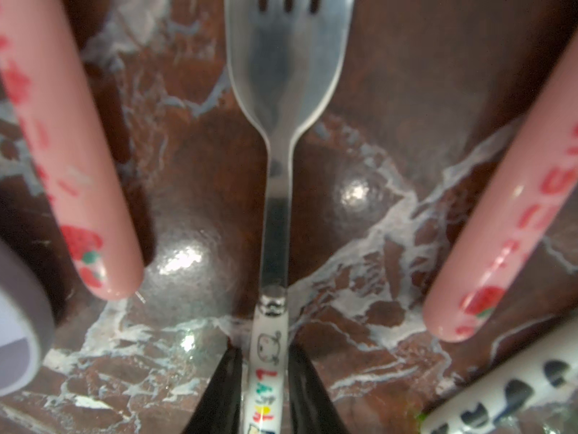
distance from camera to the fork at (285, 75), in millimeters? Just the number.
52
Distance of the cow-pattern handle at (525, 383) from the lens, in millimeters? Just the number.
96
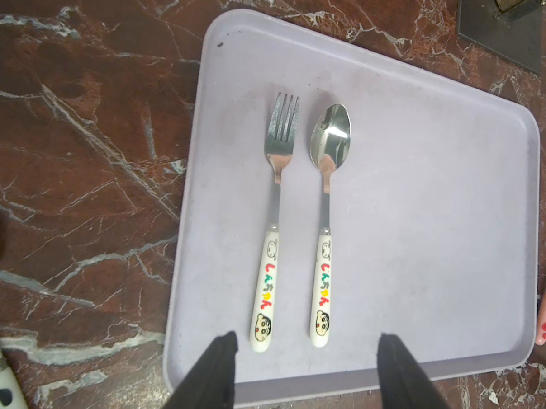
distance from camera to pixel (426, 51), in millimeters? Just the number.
288
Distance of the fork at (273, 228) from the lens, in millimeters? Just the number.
235
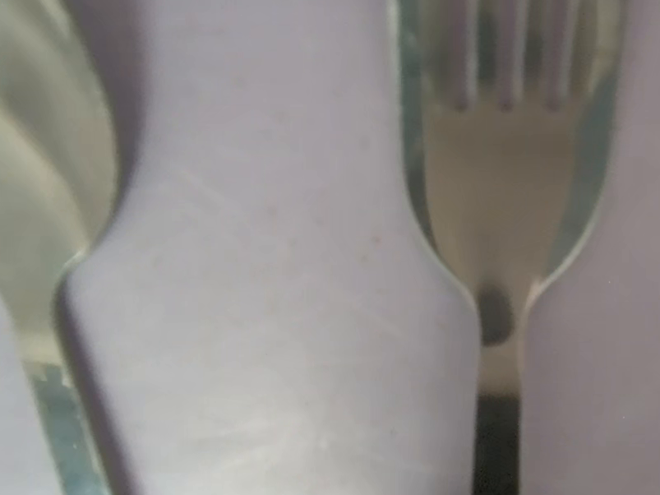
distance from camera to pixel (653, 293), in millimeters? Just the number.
61
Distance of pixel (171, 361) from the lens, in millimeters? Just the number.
82
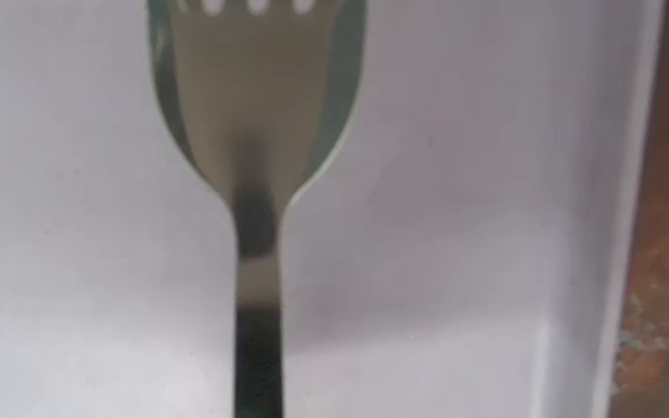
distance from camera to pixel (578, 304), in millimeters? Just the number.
131
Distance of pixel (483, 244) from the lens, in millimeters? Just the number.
125
